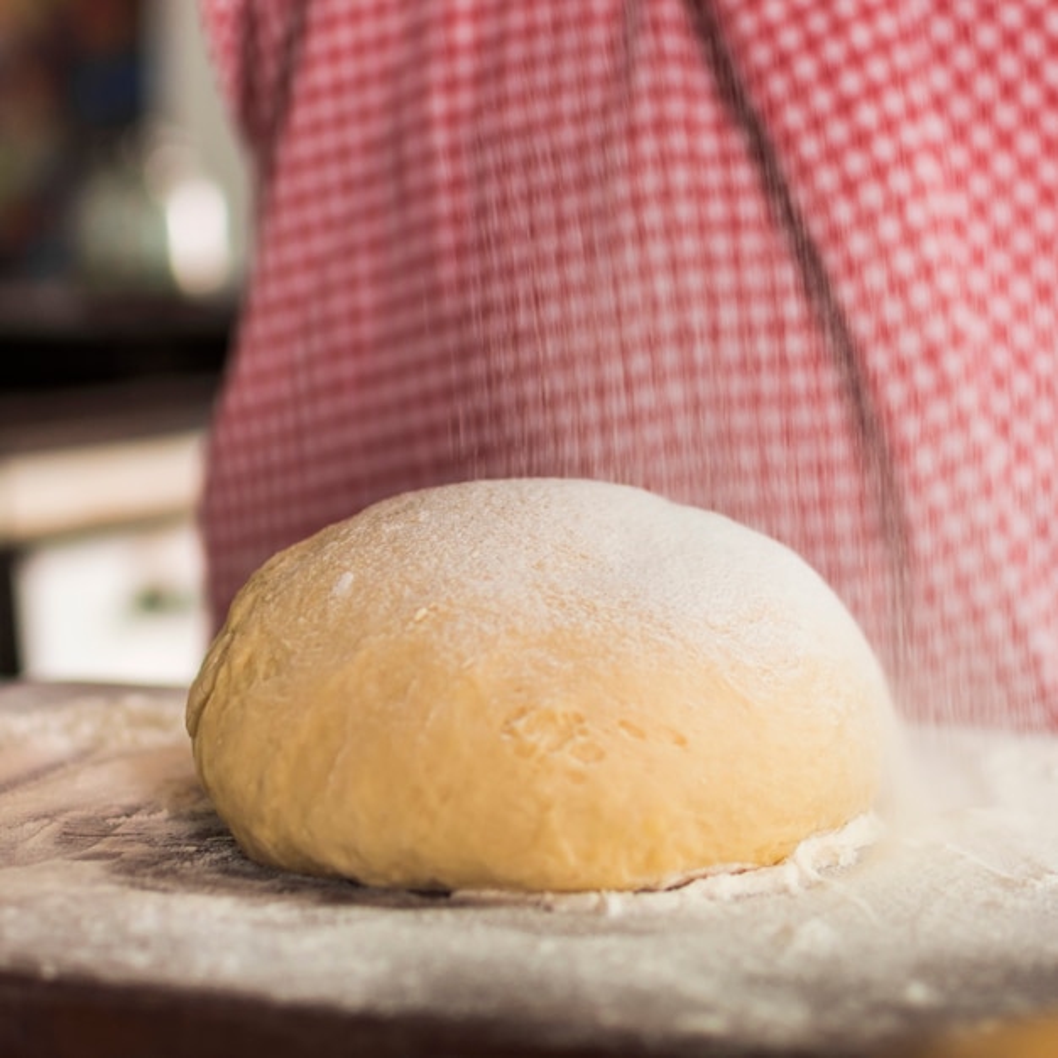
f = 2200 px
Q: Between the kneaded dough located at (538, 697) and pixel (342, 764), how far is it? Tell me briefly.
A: Looks like 2.5 inches.
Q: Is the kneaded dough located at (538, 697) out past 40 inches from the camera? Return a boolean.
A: false
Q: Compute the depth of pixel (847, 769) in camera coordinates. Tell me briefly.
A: Around 28.4 inches.
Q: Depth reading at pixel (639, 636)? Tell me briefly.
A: It's about 27.4 inches away.
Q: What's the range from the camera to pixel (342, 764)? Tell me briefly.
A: I'd estimate 26.9 inches.
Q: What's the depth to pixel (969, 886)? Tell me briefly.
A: Estimated at 27.0 inches.
